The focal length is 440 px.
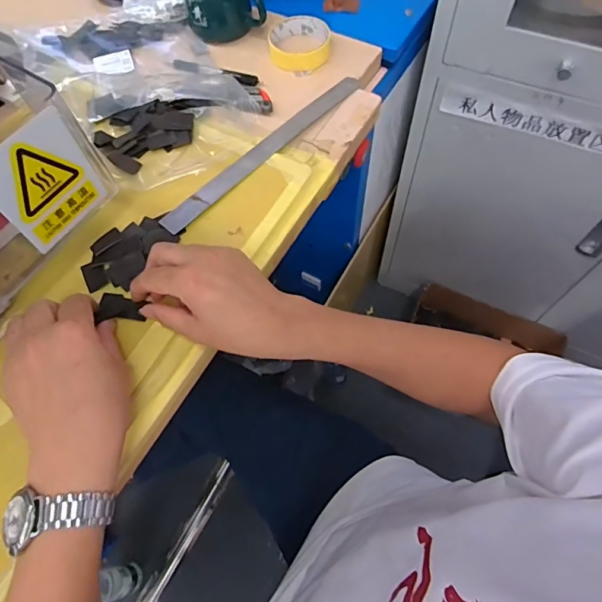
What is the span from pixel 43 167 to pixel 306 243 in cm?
73.7

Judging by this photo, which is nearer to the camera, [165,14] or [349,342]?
[349,342]

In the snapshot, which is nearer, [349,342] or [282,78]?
[349,342]

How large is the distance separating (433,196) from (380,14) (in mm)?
395

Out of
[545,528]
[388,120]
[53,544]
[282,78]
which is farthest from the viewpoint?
[388,120]

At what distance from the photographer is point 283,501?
23.49 inches

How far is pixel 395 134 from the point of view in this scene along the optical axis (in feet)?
2.702

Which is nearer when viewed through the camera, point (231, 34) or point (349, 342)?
point (349, 342)

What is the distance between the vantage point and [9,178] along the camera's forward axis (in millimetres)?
325

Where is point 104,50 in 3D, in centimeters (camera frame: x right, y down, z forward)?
(-27.3, -34.8, 61.1)

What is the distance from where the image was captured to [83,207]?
39.5cm

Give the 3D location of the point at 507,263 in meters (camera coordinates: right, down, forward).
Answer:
(0.478, -0.086, 1.016)

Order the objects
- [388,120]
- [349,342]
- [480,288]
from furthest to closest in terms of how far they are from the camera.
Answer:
1. [480,288]
2. [388,120]
3. [349,342]

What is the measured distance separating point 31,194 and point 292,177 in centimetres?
26.1

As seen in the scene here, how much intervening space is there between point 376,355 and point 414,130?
1.850 ft

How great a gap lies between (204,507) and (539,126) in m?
1.079

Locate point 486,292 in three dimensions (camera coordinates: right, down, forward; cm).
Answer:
(48.1, -2.2, 114.0)

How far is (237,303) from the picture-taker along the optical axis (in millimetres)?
366

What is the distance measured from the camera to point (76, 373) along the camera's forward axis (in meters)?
0.323

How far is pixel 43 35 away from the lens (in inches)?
24.49

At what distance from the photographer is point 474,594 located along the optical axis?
254 millimetres

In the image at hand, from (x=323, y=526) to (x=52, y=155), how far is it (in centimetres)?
49.5

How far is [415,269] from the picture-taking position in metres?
1.188
